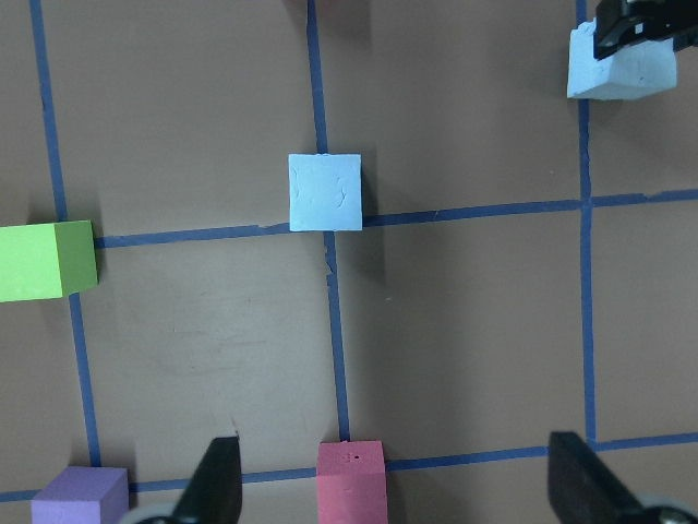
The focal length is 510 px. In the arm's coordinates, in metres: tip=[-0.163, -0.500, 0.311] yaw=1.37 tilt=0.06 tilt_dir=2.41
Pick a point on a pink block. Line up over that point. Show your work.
Pink block: pixel (352, 497)
Going straight down, the gripper lands at: (358, 303)
Error right in the picture ≈ -0.009 m
Error up in the picture ≈ -0.159 m
Picture right, in the arm's axes = (cos(yaw), sin(yaw)) = (cos(1.37), sin(1.37)) = (0.199, 0.980)
Picture up, in the arm's axes = (-sin(yaw), cos(yaw)) = (-0.980, 0.199)
Move = error right × picture right + error up × picture up = -0.009 × (0.199, 0.980) + (-0.159) × (-0.980, 0.199) = (0.154, -0.040) m
Goal = tip + move = (-0.163, -0.500) + (0.154, -0.040) = (-0.009, -0.540) m
Distance to move = √(0.154² + (-0.040)²) = 0.159 m
Lined up before the move (within 0.02 m)? 0.159 ≥ 0.02, so no
